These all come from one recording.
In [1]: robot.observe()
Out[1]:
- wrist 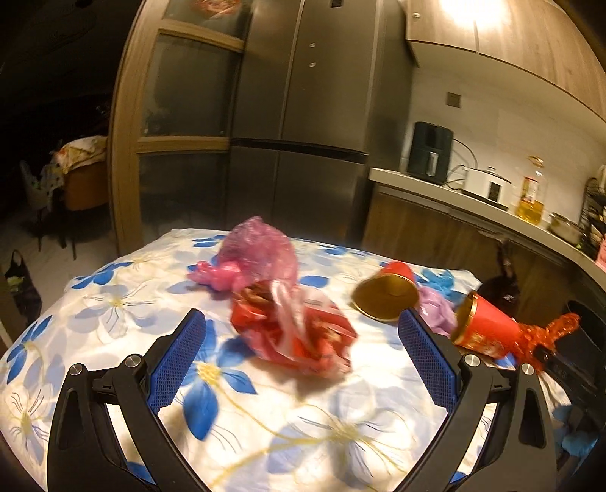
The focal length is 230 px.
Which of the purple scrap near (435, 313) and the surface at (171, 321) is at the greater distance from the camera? the purple scrap near (435, 313)
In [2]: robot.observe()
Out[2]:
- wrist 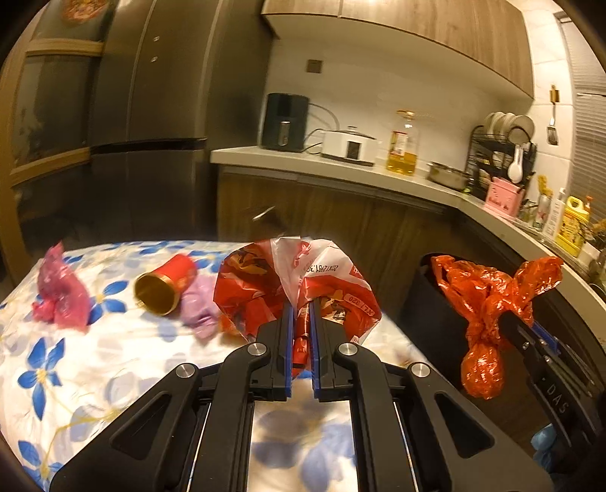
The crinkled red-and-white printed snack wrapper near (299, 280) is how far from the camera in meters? 0.120 meters
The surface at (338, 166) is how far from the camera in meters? 0.775 meters
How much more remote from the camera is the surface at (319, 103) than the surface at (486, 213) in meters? 0.603 meters
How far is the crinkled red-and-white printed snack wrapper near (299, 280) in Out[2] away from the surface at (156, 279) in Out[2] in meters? 0.223 meters
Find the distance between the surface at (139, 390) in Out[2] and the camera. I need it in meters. 0.158 meters
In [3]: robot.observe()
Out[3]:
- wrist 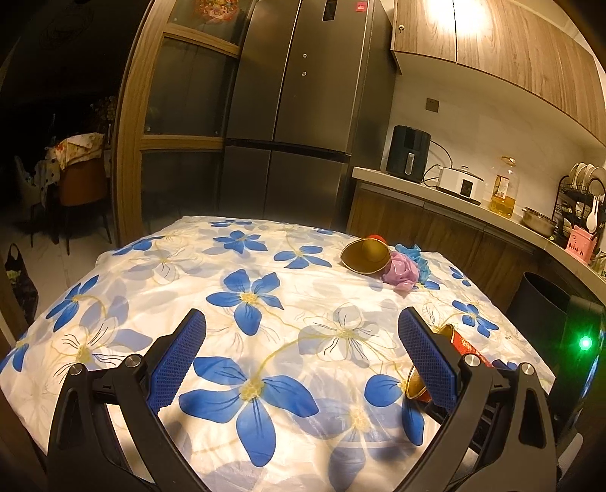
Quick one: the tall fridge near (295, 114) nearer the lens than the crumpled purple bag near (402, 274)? no
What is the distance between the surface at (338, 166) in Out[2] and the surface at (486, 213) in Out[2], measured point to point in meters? 0.530 meters
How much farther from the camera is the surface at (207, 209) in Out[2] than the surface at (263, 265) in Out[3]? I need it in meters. 0.545 meters
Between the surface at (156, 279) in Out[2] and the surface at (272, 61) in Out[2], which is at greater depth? the surface at (272, 61) in Out[2]
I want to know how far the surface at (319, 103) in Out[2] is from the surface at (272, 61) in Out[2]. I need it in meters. 0.417 meters
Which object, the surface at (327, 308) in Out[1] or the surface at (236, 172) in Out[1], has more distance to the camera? the surface at (236, 172) in Out[1]
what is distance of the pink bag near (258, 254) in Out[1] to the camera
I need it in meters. 0.244 meters
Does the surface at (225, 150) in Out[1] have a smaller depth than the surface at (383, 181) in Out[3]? no
